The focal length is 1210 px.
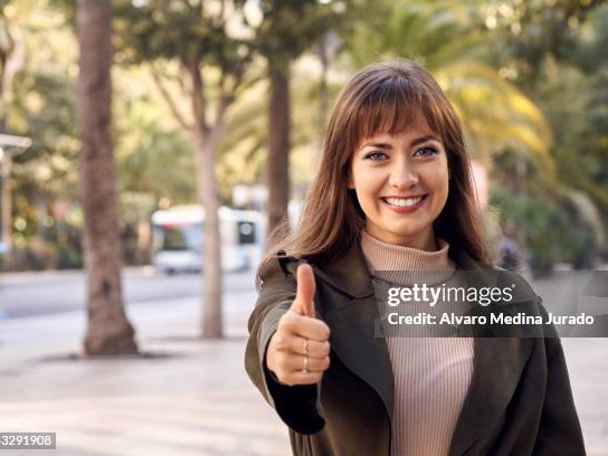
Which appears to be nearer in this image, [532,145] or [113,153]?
[113,153]

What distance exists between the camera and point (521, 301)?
7.37 feet

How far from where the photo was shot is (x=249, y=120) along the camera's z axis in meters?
20.0

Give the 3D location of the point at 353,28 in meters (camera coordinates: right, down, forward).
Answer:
(0.66, -2.65, 16.06)

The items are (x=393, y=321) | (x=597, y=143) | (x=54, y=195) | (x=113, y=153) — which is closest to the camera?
(x=393, y=321)

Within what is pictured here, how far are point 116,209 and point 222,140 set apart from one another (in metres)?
6.95

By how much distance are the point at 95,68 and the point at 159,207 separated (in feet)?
151

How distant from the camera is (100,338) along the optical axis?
1345cm

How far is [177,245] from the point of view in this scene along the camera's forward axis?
49446 millimetres

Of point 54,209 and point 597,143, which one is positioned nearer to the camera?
point 597,143

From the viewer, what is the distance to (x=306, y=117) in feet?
82.5

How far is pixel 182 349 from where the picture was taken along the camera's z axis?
15.2m

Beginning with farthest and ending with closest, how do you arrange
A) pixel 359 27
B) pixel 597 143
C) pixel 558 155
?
pixel 558 155 → pixel 597 143 → pixel 359 27

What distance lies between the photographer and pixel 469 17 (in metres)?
18.9

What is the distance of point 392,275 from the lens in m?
2.23

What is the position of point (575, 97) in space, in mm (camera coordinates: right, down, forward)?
(7809, -3752, 34850)

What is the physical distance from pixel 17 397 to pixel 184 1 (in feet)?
21.7

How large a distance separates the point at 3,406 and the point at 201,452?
2.88 m

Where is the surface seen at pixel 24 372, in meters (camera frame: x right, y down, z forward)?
(-2.92, 1.51, 12.66)

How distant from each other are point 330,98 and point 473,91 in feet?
8.40

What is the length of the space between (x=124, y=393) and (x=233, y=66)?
20.7 ft

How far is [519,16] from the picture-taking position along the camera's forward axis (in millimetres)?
11961

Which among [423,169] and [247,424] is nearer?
[423,169]
